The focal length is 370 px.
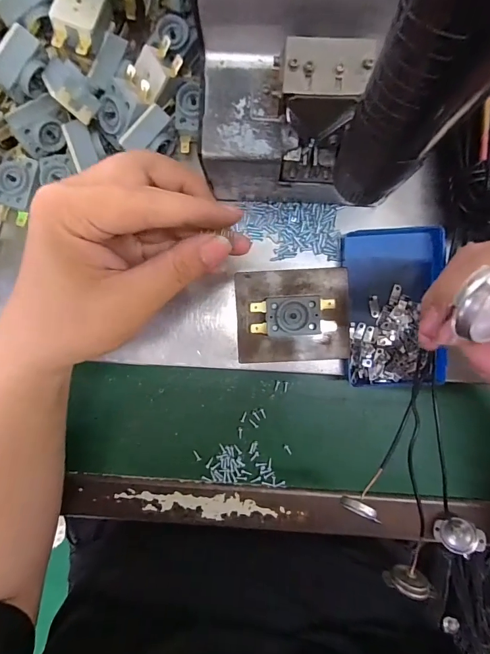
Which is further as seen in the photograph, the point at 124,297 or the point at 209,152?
the point at 209,152

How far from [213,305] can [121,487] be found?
0.584ft

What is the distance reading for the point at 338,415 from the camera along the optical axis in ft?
1.006

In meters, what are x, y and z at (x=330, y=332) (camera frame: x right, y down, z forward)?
(0.060, 0.005, 0.262)

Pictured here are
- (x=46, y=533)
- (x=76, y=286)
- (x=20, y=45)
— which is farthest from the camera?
(x=46, y=533)

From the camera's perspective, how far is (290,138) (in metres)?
0.208

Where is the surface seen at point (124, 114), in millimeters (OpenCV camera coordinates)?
(-81, -142, 259)

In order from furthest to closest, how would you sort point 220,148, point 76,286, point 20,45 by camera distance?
point 20,45 > point 220,148 > point 76,286

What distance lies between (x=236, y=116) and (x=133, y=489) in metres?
0.290

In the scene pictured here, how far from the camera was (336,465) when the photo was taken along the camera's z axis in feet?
1.010

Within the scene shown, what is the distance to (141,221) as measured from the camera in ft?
0.561

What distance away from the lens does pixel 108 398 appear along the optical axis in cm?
31.9

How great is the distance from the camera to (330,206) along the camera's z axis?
28.4 cm

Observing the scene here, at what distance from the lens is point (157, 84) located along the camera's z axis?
0.851 feet

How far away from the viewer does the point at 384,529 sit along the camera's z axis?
0.300m

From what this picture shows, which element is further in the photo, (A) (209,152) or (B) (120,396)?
(B) (120,396)

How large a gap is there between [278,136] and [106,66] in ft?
0.480

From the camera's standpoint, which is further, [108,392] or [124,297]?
[108,392]

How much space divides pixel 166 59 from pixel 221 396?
0.245m

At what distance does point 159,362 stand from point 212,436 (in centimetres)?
7.8

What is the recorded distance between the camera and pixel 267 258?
0.286 metres

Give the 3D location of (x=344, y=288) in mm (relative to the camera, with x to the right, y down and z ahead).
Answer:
(70, -26, 263)

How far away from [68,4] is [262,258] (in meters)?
0.197
